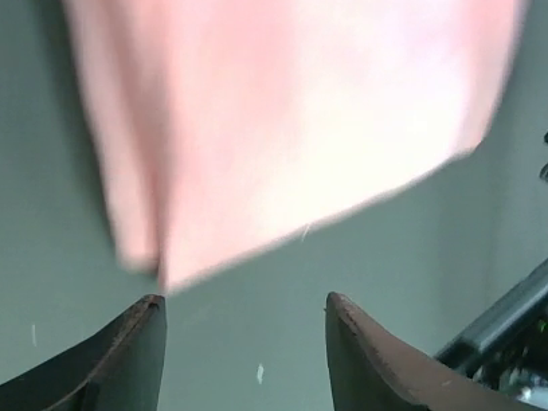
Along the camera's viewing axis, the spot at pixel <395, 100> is 10.2 inches out.
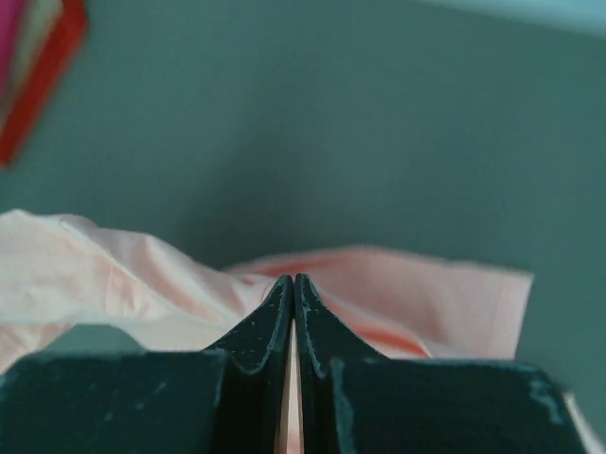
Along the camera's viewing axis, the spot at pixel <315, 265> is 13.7 inches out.
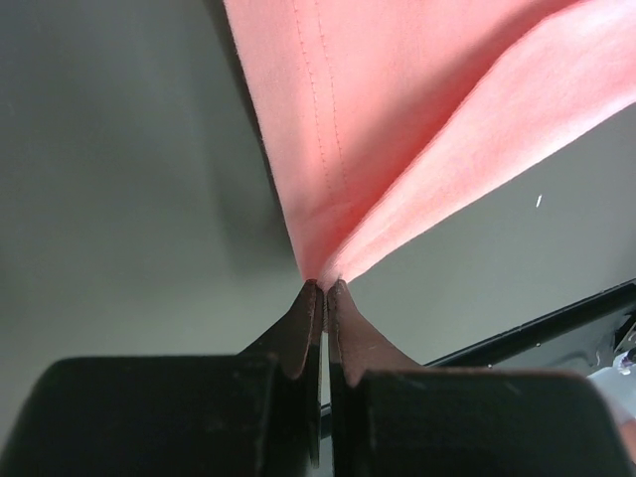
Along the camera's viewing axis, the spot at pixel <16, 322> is 5.0 inches out.
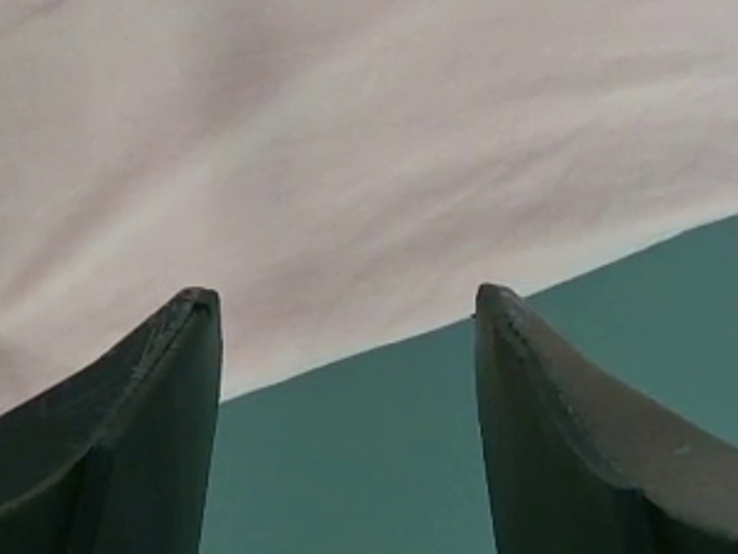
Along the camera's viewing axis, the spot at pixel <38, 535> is 2.6 inches out.
